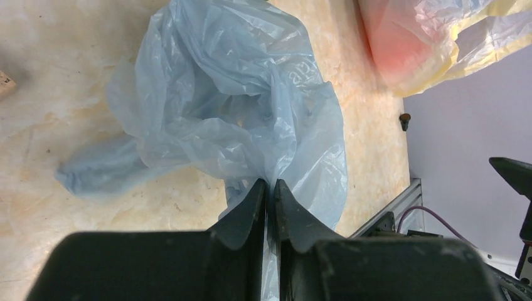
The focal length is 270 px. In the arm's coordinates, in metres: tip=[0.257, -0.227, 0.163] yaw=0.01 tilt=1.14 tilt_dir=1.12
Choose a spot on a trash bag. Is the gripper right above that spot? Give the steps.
Trash bag: at (224, 106)
Spot straight below the gripper: (160, 179)
Gap right in the image: about -0.001 m
Gap up in the image: about 0.052 m
Image right, in the arm's axes = (cos(yaw), sin(yaw)) = (cos(0.01), sin(0.01)) = (1.000, 0.010)
Image up, in the arm's axes = (-sin(yaw), cos(yaw)) = (-0.010, 1.000)
Move = gap right * image right + gap up * image up = -0.001 * (1.000, 0.010) + 0.052 * (-0.010, 1.000) = (-0.002, 0.052) m
Target = tip + move = (0.257, -0.227) + (-0.002, 0.052) = (0.255, -0.175) m
Distance to move = sqrt((-0.002)^2 + 0.052^2) = 0.052 m
Lined up (within 0.02 m)? 0.052 >= 0.02, so no
